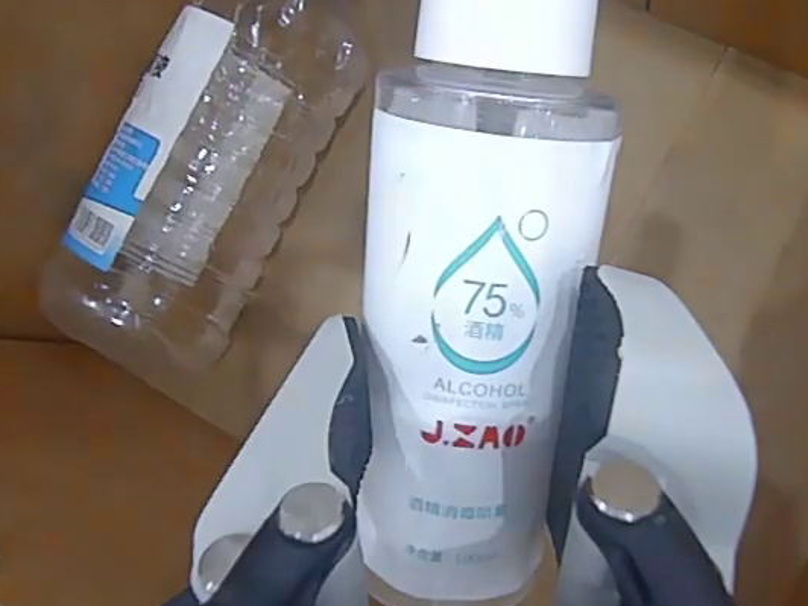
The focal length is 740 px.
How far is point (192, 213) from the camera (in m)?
0.243
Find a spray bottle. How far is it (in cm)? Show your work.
Location: (492, 163)
Endpoints: (373, 148), (613, 166)
Apparent size = sqrt((613 - 373)^2 + (166 - 148)^2) = 241 px
Real size: about 3.7 cm
Distance = focal length * real size / apparent size = 740 * 3.7 / 241 = 11.4 cm
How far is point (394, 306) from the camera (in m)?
0.116
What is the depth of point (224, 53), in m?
0.241
